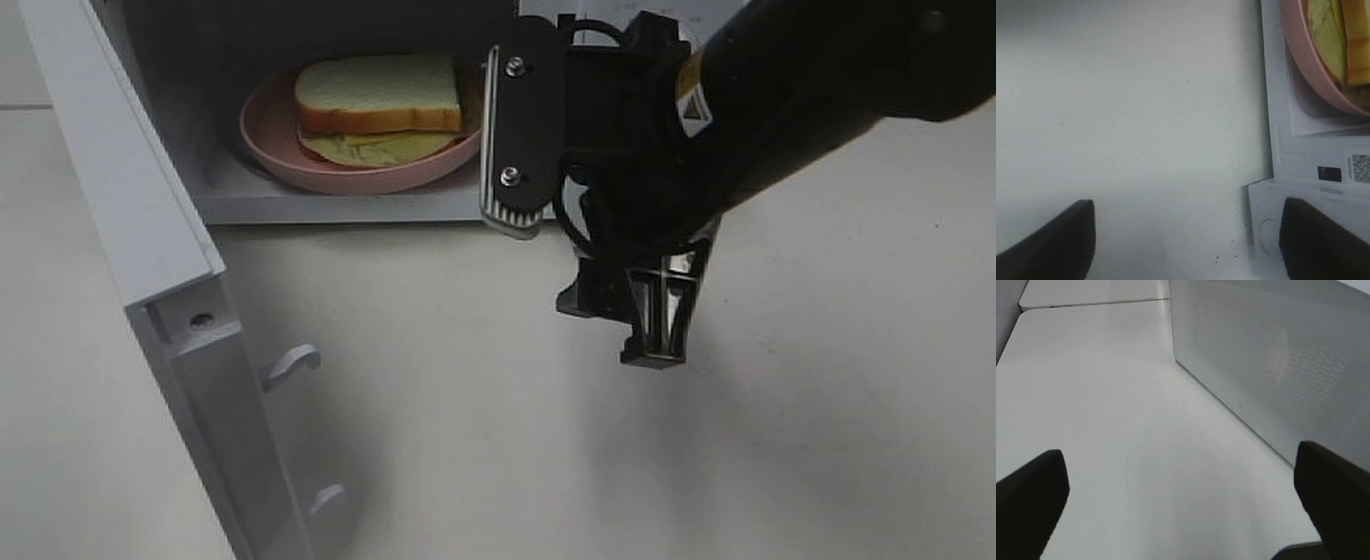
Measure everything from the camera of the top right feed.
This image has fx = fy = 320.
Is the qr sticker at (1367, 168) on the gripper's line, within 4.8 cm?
No

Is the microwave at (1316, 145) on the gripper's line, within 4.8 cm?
No

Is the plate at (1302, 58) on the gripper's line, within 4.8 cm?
No

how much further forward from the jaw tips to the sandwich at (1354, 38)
About 7.0 in

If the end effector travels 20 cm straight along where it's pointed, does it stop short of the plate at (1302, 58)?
No

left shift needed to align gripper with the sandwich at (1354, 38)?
No

